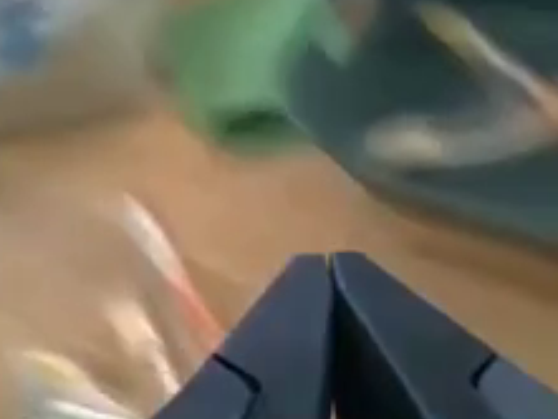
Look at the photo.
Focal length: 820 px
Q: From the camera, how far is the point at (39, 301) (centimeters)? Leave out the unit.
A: 43.1
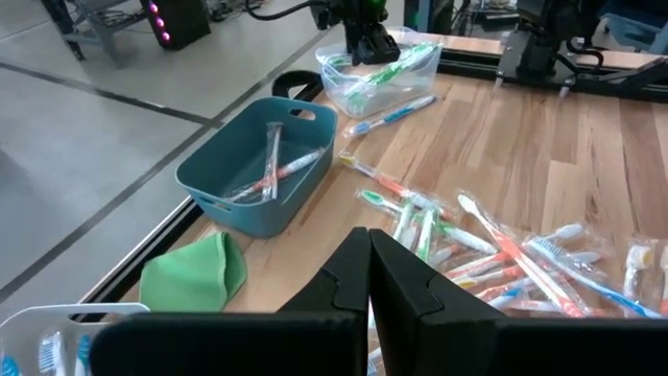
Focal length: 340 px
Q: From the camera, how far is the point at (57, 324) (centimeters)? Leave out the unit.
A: 29.9
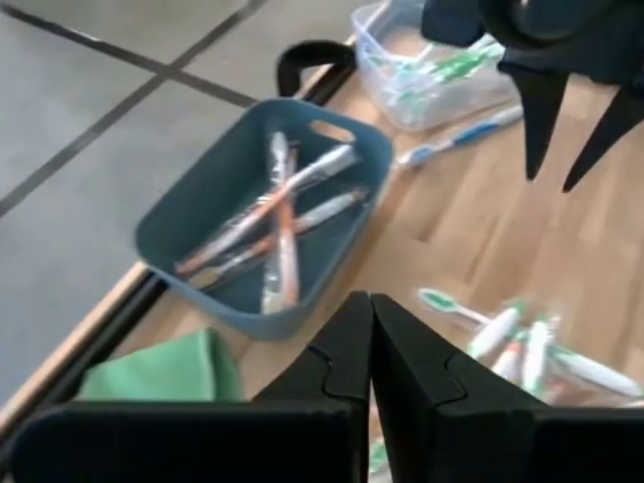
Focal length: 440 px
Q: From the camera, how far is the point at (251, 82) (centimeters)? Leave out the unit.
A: 194.5
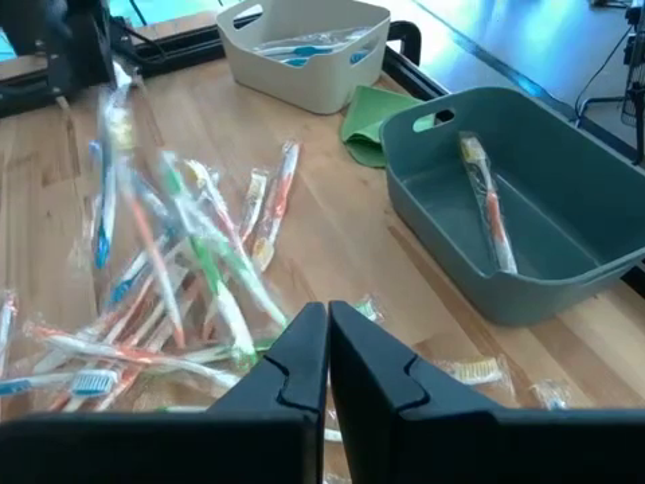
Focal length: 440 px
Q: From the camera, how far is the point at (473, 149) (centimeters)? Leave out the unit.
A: 42.5
